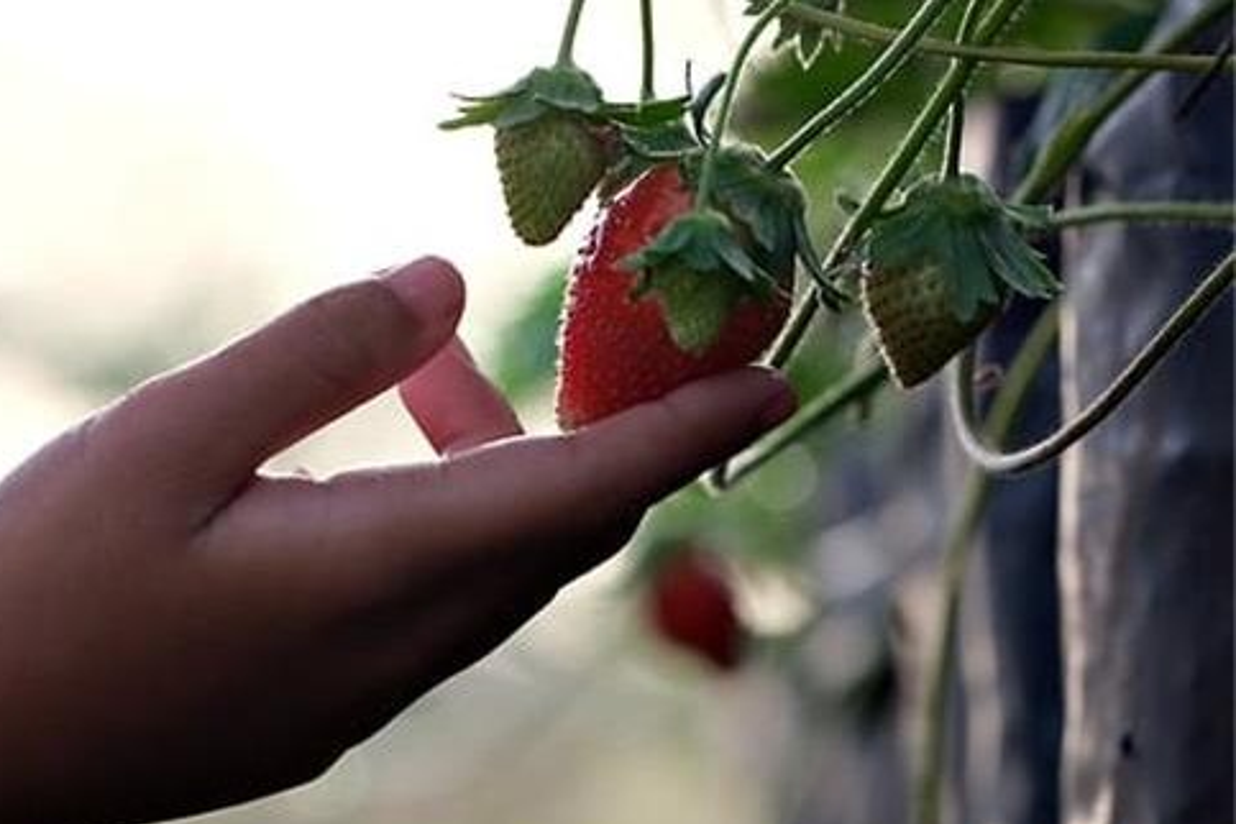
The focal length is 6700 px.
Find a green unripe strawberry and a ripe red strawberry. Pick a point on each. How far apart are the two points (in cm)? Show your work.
Green unripe strawberry: pixel (945, 272), depth ≈ 98.6 cm
Ripe red strawberry: pixel (638, 326), depth ≈ 98.4 cm
Difference across the image ≈ 4.6 cm
Depth difference = 98.6 - 98.4 = 0.2 cm
Straight-line distance = sqrt(difference across the image^2 + depth difference^2) = sqrt(4.6^2 + 0.2^2) = 4.6 cm
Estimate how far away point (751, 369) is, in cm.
97.4
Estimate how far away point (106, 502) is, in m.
0.97
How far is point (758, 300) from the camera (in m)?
0.97
